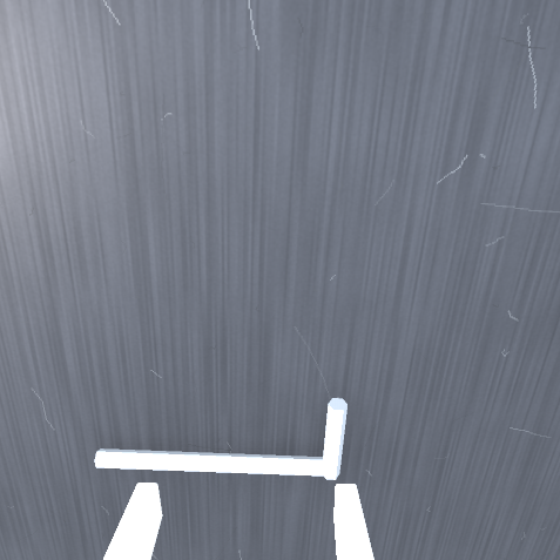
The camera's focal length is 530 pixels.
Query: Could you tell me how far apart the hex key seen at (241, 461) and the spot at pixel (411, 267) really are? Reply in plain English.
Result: My estimate is 2.7 inches.
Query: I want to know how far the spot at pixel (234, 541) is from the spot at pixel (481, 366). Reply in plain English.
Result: I'd say 3.6 inches.
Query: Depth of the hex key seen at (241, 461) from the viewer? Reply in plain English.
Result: Close to 5.6 inches.
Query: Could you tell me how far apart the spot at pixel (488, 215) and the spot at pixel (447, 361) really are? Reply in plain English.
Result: ~1.5 inches
